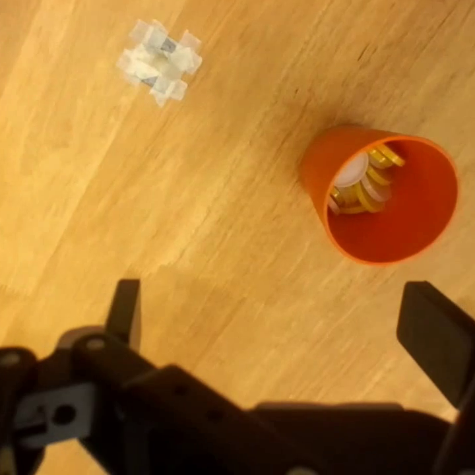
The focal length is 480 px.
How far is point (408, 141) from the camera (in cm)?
27.7
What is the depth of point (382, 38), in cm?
31.4
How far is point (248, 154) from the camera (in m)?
0.34
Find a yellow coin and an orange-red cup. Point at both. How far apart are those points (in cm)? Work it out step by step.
Yellow coin: pixel (396, 159), depth ≈ 29.6 cm
Orange-red cup: pixel (384, 236), depth ≈ 30.5 cm
Gap across the image ≈ 4.7 cm
Depth gap = 30.5 − 29.6 = 0.9 cm
Total distance = √(gap across the image² + depth gap²) = √(4.7² + 0.9²) = 4.8 cm
